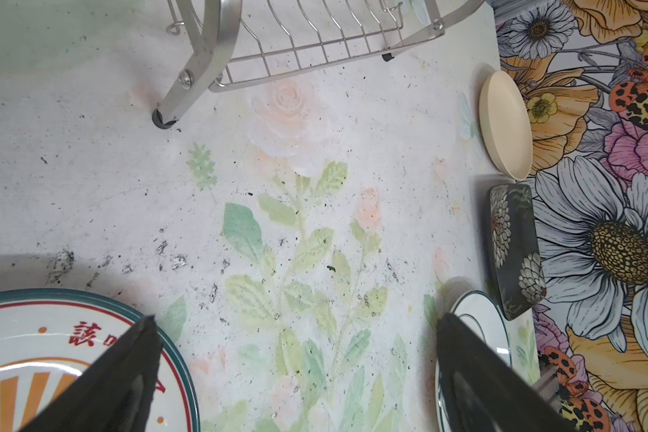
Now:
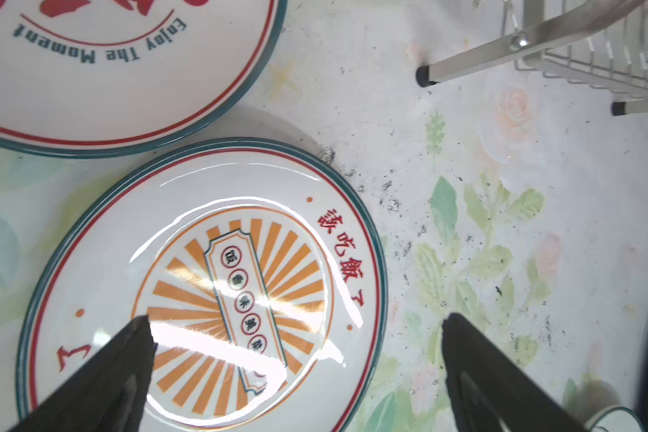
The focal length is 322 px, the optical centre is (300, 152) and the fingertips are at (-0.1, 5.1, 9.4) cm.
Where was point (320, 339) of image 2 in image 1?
out of view
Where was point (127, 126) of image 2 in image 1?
out of view
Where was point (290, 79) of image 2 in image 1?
out of view
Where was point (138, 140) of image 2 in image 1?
out of view
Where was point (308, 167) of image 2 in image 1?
[16, 305]
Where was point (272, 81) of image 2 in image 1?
out of view
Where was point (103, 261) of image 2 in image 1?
out of view
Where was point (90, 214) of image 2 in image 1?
out of view
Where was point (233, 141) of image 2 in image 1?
out of view
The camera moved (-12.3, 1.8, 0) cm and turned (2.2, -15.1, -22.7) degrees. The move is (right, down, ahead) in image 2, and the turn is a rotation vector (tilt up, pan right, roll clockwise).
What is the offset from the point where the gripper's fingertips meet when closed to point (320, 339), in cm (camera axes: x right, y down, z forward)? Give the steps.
In image 1: out of view, so can't triangulate
Estimated depth ≈ 22.0 cm
Right of the camera ≈ 1.4 cm
Down from the camera ≈ 12.0 cm
Offset = (right, down, depth) − fingertips = (1.4, 12.0, 22.0) − (-0.1, 5.1, 9.4) = (1.5, 6.9, 12.6) cm
If I closed now, would that point be between the fingertips? no
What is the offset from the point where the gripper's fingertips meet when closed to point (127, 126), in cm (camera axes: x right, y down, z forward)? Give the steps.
In image 1: out of view, so can't triangulate
Estimated depth ≈ 16.0 cm
Right of the camera = (x − centre x) × depth / focal length = (127 − 300) × 16.0 / 322 = -8.6 cm
Down from the camera = (y − centre y) × depth / focal length = (126 − 152) × 16.0 / 322 = -1.3 cm
Offset = (right, down, depth) − fingertips = (-8.6, -1.3, 16.0) − (-0.1, 5.1, 9.4) = (-8.5, -6.4, 6.6) cm
If I closed now, would that point be between the fingertips? no
